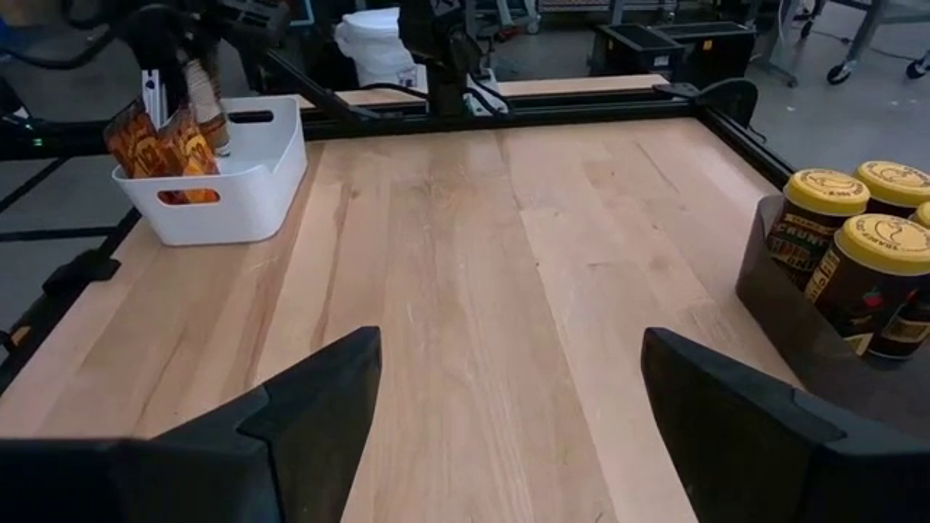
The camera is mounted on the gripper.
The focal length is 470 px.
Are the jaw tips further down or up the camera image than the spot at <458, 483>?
up

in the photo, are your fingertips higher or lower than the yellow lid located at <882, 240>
lower

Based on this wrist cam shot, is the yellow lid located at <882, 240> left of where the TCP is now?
no

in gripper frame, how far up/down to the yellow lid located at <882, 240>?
down 0.029 meters

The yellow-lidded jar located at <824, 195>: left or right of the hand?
right

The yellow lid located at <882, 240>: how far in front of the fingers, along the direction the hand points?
around 0.170 meters

